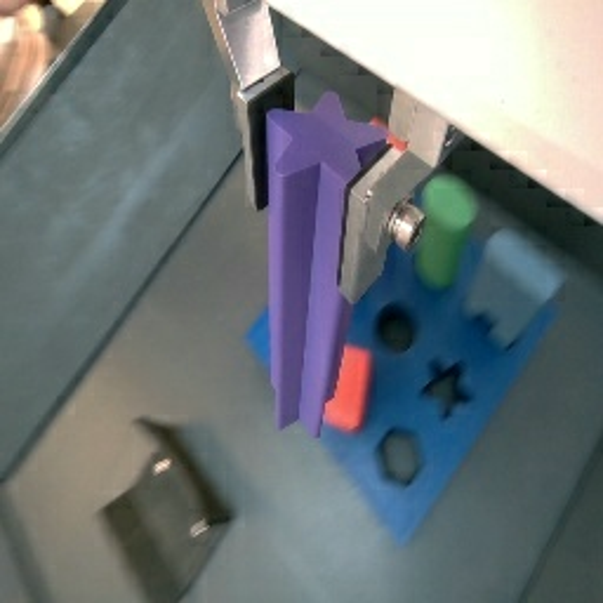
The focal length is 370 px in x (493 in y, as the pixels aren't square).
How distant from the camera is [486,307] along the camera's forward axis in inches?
13.38

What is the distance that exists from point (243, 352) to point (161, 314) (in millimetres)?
136

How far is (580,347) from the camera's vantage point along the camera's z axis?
38.5cm

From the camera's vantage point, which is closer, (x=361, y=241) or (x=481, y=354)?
(x=361, y=241)

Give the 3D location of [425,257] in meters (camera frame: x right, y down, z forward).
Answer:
(0.128, -0.032, 0.361)

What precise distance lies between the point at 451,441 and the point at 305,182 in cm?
29.7

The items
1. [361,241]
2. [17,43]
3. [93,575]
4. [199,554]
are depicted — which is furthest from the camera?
[17,43]

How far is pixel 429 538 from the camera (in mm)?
374

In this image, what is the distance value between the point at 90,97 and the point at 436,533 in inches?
22.62

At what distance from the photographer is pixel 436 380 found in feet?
1.27

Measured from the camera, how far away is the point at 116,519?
0.43 metres

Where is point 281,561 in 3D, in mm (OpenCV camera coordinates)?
(-15, 215, 402)

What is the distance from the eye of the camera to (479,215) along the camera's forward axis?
0.45 meters

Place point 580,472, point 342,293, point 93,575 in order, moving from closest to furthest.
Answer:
point 342,293 < point 580,472 < point 93,575

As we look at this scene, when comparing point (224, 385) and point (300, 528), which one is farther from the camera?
point (224, 385)

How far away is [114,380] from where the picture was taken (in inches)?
20.10

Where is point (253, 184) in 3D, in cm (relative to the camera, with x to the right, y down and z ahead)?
(-1.7, -3.5, 14.7)

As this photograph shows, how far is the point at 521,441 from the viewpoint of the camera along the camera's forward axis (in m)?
0.38

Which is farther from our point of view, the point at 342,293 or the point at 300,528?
the point at 300,528

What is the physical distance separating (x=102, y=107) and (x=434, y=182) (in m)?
0.43

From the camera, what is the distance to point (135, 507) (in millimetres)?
445

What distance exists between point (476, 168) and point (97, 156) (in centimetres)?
48.9

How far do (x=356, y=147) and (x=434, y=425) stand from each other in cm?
28.6
